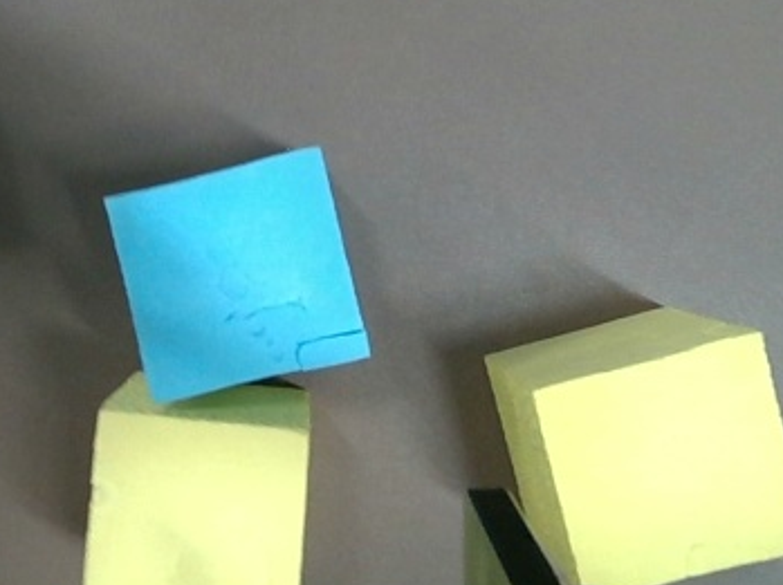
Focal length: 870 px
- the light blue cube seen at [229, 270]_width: 6.1 centimeters.
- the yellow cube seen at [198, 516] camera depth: 23.5 centimeters.
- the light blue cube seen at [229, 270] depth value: 23.8 centimeters.
